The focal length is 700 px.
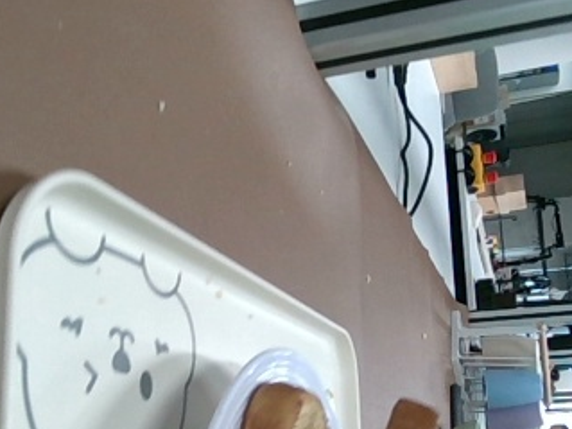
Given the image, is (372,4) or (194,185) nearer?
(194,185)

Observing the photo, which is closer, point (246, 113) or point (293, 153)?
point (246, 113)

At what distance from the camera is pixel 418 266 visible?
98.9cm

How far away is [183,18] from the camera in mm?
343

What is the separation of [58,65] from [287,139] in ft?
0.798

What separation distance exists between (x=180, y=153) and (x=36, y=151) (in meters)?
0.101

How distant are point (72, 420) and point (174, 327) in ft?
0.254

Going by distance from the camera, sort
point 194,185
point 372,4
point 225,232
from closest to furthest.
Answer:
point 194,185
point 225,232
point 372,4

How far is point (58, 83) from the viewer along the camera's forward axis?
0.785 feet

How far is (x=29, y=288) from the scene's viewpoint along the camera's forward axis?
20.3cm

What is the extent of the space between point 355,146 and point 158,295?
422 millimetres

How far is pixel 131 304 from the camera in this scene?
0.835 ft

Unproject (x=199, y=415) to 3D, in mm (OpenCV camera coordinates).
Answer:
(-37, 87, 293)

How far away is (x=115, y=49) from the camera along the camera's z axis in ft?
0.915

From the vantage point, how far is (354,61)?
1.615 ft

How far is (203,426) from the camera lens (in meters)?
0.293

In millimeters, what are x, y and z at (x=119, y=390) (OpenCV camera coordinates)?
(-58, 61, 238)

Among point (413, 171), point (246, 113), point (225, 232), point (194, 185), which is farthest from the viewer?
point (413, 171)

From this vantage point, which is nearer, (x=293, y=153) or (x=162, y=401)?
(x=162, y=401)

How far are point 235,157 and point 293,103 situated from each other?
0.400 ft

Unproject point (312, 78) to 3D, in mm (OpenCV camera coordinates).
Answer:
(21, -102, 548)

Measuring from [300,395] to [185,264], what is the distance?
7.7cm

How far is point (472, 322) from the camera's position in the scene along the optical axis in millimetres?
1434
